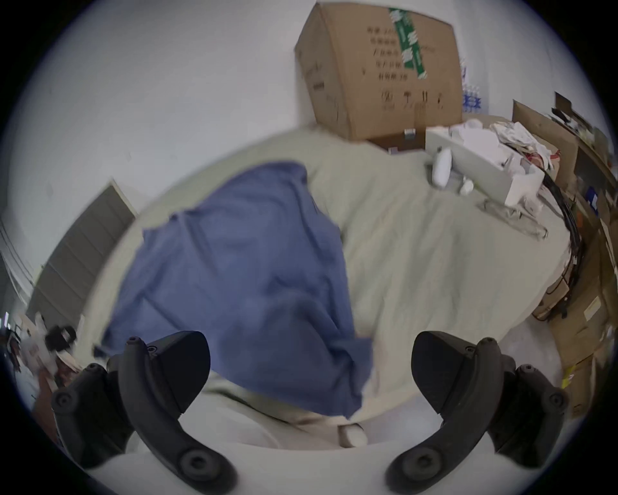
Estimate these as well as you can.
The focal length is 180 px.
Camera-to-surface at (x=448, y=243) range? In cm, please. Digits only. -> 19.8
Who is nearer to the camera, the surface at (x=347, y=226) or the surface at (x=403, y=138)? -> surface at (x=347, y=226)
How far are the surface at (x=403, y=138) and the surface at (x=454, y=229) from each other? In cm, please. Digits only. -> 43.2
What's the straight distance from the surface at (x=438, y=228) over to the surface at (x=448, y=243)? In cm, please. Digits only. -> 3.1
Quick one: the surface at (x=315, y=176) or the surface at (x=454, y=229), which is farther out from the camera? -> surface at (x=315, y=176)
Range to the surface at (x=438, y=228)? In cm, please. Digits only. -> 21.9
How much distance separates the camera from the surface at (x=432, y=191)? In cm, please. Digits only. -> 27.3
